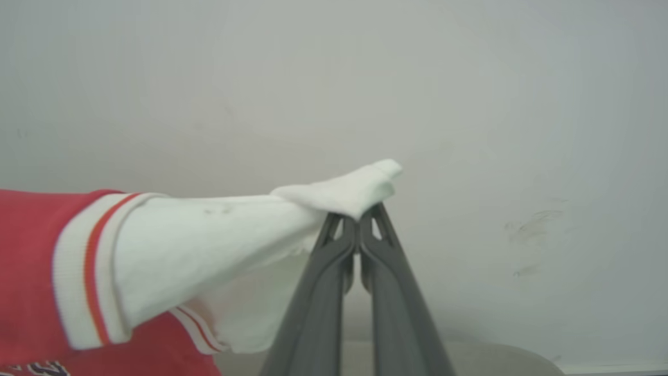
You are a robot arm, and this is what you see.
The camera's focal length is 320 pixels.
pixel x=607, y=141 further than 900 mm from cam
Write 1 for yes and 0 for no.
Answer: 0
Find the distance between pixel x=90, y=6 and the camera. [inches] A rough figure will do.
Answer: 14 in
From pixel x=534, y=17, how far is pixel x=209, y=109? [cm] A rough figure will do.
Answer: 40 cm
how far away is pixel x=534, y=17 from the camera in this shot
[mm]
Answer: 332 mm
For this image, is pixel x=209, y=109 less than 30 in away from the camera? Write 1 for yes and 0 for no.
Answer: 1
